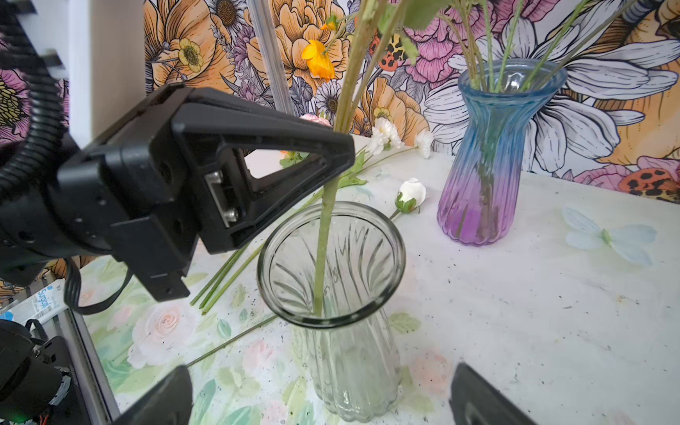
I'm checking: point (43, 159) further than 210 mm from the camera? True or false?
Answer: False.
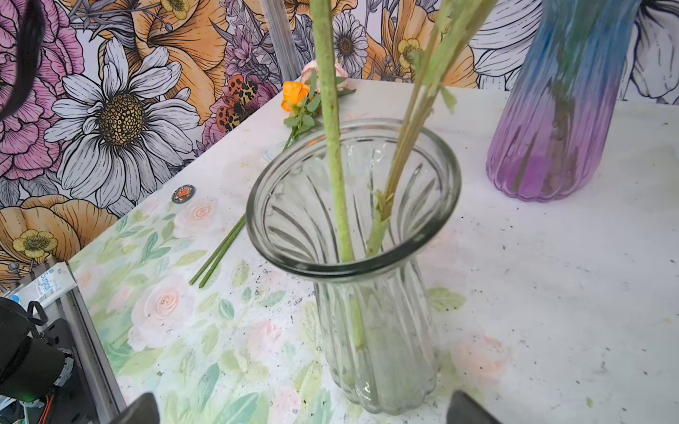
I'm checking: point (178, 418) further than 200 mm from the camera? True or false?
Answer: True.
